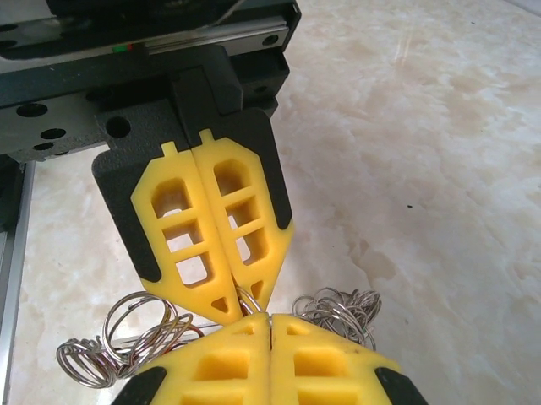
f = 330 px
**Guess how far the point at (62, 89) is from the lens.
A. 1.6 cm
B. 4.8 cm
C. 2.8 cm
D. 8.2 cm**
D

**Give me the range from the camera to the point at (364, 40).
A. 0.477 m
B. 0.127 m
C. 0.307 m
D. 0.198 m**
A

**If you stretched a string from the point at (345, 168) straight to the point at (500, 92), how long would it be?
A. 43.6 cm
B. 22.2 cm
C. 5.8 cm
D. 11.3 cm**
B

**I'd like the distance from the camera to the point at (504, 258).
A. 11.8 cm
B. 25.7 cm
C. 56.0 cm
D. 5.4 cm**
B

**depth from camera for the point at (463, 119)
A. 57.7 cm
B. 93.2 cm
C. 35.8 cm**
C

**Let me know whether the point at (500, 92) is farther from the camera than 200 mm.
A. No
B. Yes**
B

